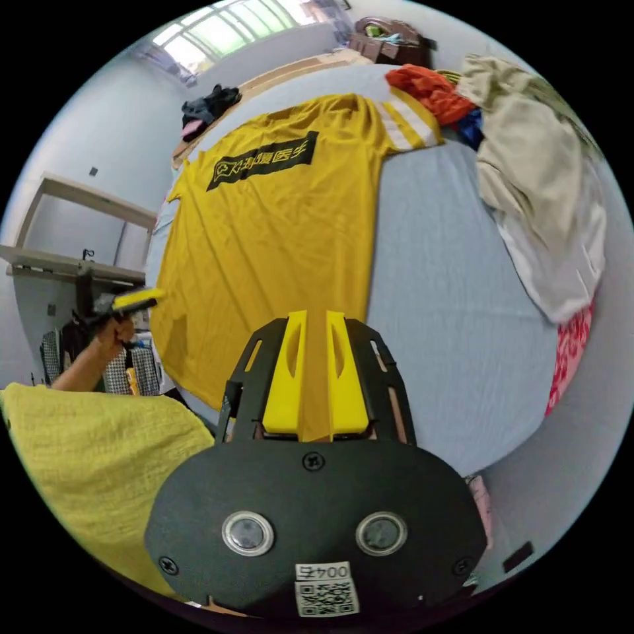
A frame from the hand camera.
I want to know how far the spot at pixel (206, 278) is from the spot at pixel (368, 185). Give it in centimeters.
36.6 centimeters or so.
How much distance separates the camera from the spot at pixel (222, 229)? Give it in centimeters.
Its depth is about 34.5 centimeters.
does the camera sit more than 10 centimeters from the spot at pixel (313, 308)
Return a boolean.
True
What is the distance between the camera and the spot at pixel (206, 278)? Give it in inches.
13.8 inches.
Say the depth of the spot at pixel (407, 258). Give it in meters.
0.237 meters or so.
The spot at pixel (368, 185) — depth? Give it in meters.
The spot at pixel (368, 185) sits about 0.245 meters away.
